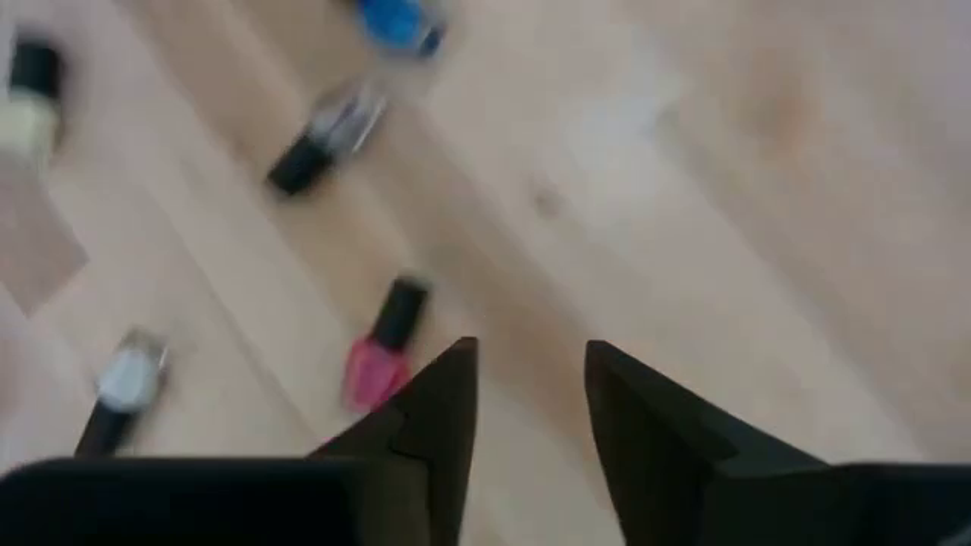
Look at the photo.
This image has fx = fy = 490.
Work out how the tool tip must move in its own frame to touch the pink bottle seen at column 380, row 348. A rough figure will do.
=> It's 5 cm left, 5 cm down and 9 cm forward.
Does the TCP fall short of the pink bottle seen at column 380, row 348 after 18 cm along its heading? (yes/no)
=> no
